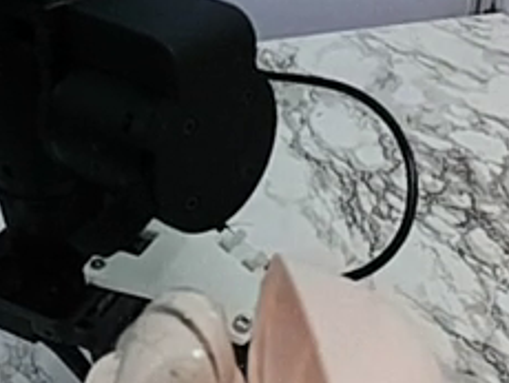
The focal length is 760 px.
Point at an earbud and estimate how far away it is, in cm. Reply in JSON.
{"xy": [175, 377], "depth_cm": 8.3}
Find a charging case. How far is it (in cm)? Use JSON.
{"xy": [341, 346], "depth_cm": 6.8}
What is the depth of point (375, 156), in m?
0.587
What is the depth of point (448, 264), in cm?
46.3
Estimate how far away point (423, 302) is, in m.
0.434
